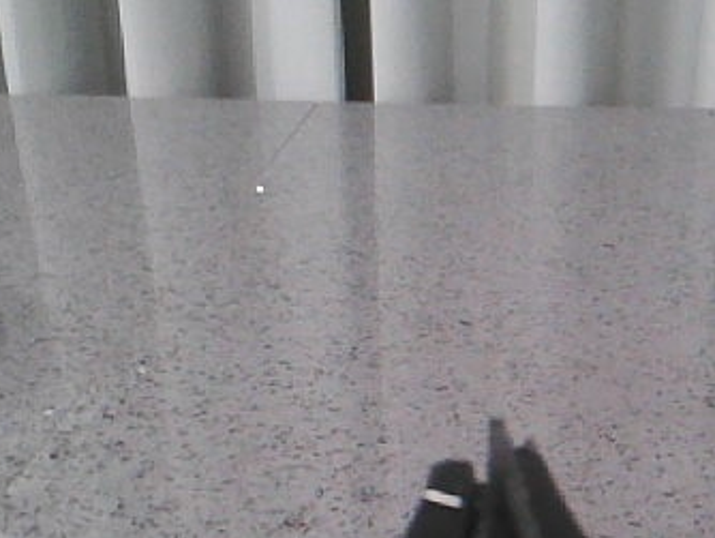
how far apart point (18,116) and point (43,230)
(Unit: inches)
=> 9.1
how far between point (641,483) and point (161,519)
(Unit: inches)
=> 5.2
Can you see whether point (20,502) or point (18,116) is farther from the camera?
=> point (18,116)
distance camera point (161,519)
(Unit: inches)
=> 11.6
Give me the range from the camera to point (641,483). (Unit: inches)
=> 11.6
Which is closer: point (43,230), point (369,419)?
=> point (369,419)
